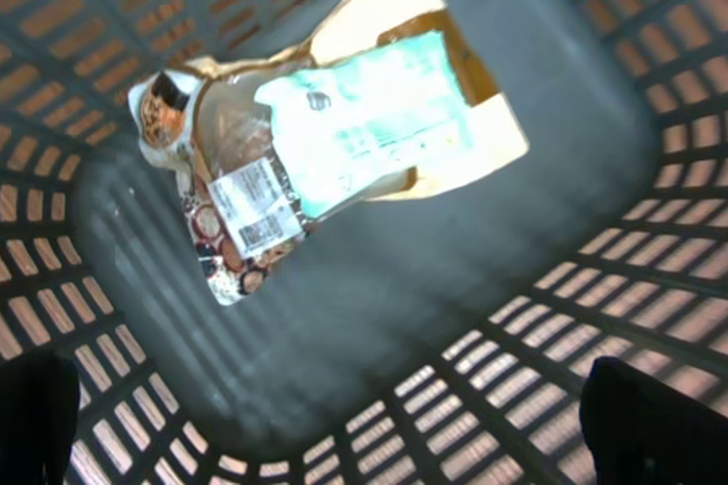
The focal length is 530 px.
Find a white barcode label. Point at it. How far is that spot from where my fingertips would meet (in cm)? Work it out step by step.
Where the fingertips would meet: at (319, 380), depth ≈ 9.5 cm
White barcode label: at (248, 198), depth ≈ 30.3 cm
Forward = object depth − fingertip depth = 30.3 − 9.5 = 20.8 cm
Right of the fingertips ≈ -4.2 cm
Down from the fingertips ≈ -3.1 cm
Straight-line distance = √(forward² + right² + down²) = √(20.8² + (-4.2)² + (-3.1)²) = 21.4 cm
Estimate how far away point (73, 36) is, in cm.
23.2
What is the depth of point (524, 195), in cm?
35.1
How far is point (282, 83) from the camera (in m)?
0.295
